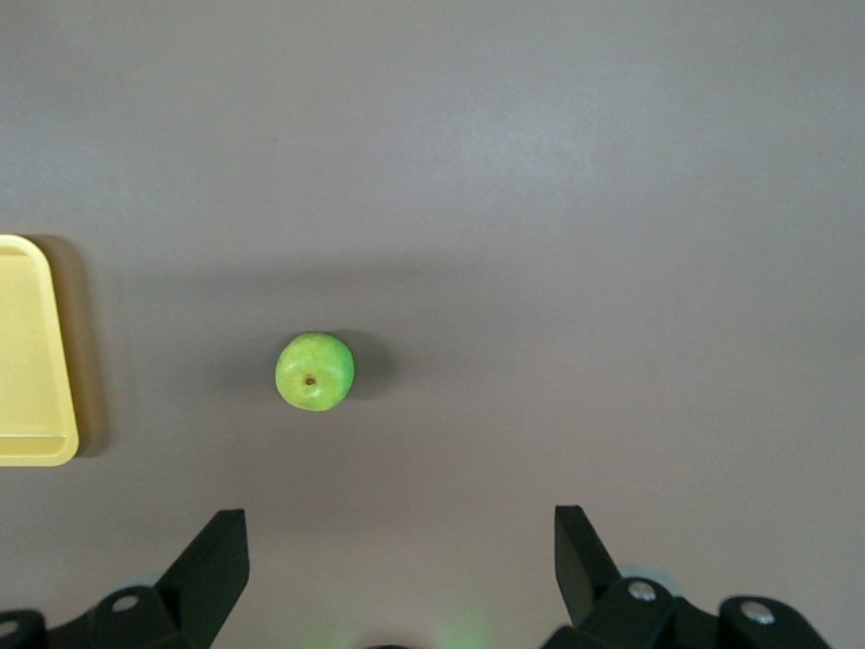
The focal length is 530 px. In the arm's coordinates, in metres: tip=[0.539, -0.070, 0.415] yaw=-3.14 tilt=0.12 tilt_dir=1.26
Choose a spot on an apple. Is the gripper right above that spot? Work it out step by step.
Apple: pixel (314, 372)
Spot straight below the gripper: (435, 294)
Error right in the image: about -0.122 m
Error up in the image: about -0.068 m
Image right, in the arm's axes = (cos(yaw), sin(yaw)) = (cos(-3.14), sin(-3.14)) = (-1.000, -0.002)
Image up, in the arm's axes = (-sin(yaw), cos(yaw)) = (0.002, -1.000)
Move = error right * image right + error up * image up = -0.122 * (-1.000, -0.002) + (-0.068) * (0.002, -1.000) = (0.122, 0.068) m
New position = tip + move = (0.539, -0.070) + (0.122, 0.068) = (0.661, -0.002) m
Length of the move = sqrt(0.122^2 + 0.068^2) = 0.140 m
Lined up (within 0.02 m)? 0.140 >= 0.02, so no
